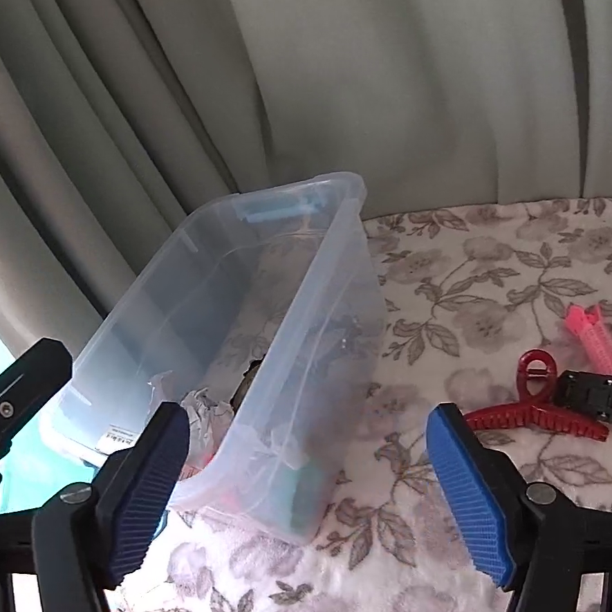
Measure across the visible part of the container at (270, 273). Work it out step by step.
Real span ≈ 24.1 cm
Edges: (125, 295), (370, 377)
Apparent span = √((370 - 125)² + (377 - 295)²) = 258 px
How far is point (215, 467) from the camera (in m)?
0.194
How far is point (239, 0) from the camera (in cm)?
36.9
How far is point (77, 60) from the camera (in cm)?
39.3
